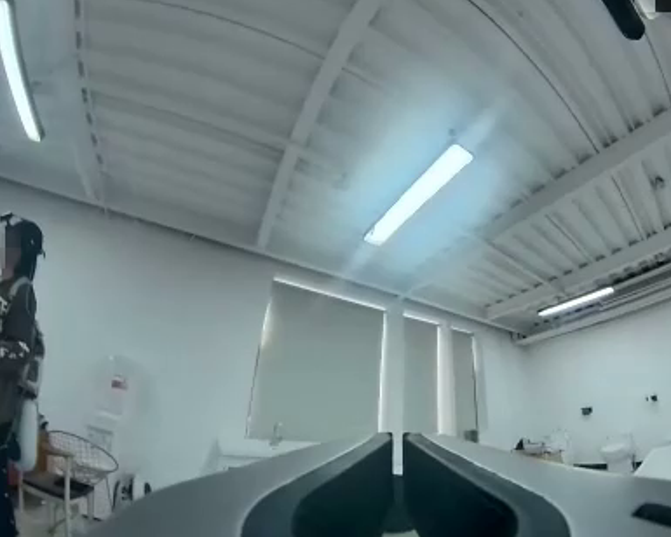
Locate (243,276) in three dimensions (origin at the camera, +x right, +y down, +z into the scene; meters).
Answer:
(-1.026, 0.075, 2.985)

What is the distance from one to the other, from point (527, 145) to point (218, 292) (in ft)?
10.229

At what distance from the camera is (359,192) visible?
232.7 cm

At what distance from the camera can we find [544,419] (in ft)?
11.058

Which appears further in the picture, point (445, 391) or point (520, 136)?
point (445, 391)

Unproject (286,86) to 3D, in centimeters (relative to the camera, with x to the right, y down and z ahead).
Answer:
(-36.2, -117.2, 160.6)

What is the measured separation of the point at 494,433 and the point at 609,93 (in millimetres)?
4694

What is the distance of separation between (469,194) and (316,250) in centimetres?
181.9

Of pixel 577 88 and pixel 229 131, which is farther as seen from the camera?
pixel 229 131

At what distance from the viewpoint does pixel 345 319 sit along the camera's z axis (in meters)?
3.313

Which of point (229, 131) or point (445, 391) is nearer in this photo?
point (229, 131)

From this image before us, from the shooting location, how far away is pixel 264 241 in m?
2.801

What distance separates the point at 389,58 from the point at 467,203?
1.397 meters

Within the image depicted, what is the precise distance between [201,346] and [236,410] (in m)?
0.707

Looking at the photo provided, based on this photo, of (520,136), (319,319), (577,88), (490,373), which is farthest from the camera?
(490,373)

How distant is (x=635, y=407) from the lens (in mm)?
1974

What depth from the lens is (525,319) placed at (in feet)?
13.323

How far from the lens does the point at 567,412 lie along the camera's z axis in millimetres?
3015

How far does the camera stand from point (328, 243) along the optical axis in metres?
3.042

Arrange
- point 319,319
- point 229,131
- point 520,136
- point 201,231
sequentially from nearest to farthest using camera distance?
point 520,136 < point 229,131 < point 201,231 < point 319,319

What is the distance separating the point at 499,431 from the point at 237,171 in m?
5.133

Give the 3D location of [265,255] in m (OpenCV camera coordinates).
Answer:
(-0.822, -0.158, 3.197)

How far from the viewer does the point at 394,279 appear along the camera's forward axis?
3.485 m
